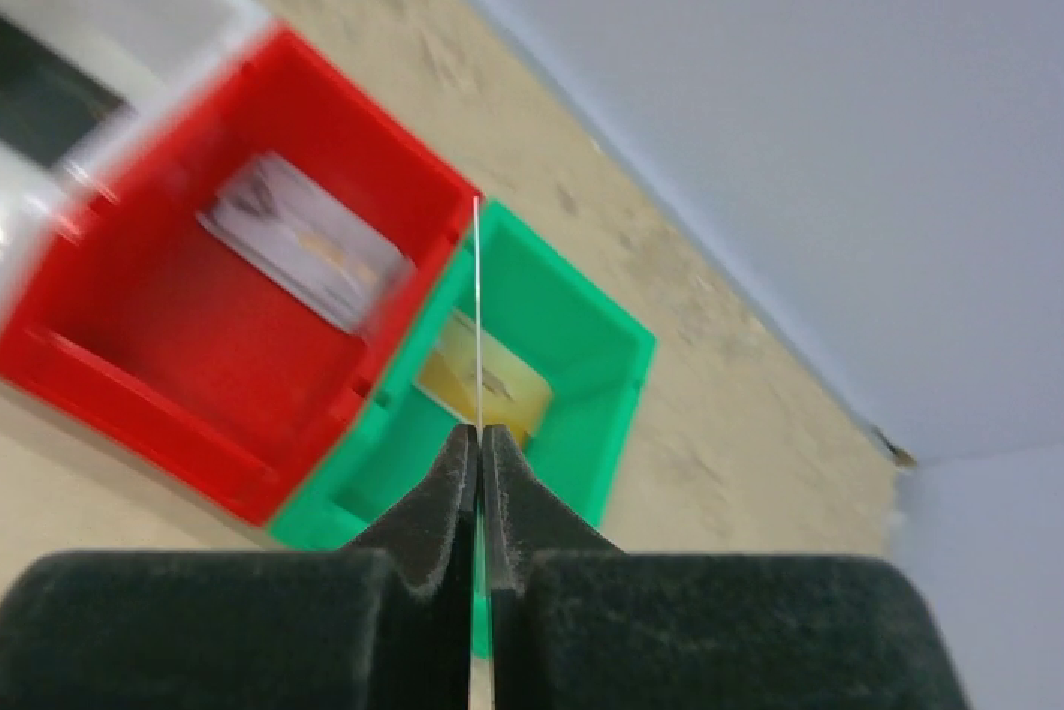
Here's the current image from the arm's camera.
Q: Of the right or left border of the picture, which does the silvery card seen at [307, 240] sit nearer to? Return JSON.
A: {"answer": "left"}
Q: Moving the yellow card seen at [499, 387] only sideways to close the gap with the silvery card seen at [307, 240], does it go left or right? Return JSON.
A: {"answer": "left"}
